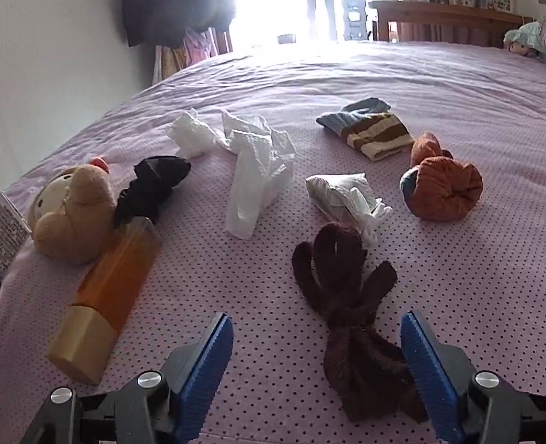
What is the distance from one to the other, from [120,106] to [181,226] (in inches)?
28.23

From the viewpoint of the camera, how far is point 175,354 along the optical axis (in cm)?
8.8

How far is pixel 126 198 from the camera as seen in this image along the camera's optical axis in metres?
0.23

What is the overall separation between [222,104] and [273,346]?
48.4cm

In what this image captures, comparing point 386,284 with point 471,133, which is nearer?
point 386,284

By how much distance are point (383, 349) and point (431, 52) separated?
1116mm

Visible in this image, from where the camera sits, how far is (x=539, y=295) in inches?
5.23

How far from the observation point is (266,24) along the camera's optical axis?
2360 mm

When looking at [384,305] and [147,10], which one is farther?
[147,10]

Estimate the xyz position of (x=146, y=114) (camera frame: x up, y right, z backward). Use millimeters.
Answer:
(220, -266, -601)

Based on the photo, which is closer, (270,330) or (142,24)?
(270,330)

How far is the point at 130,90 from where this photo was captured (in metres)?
1.91

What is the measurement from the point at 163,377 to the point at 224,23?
8.310 feet

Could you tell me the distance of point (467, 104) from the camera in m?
0.41

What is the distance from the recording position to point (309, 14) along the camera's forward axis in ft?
7.05

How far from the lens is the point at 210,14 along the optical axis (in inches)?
75.16

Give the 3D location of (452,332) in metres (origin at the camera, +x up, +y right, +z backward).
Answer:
(-0.054, 0.086, -0.132)

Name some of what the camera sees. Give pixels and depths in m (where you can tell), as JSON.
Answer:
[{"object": "striped sock", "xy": [368, 133], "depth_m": 0.294}, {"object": "gold cap", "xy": [84, 343], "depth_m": 0.138}, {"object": "black scrunchie", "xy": [148, 185], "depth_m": 0.237}, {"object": "rust rolled sock", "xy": [444, 185], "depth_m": 0.184}, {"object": "dark brown fuzzy tie", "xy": [346, 303]}, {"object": "small crumpled white wrapper", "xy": [342, 195], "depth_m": 0.178}]
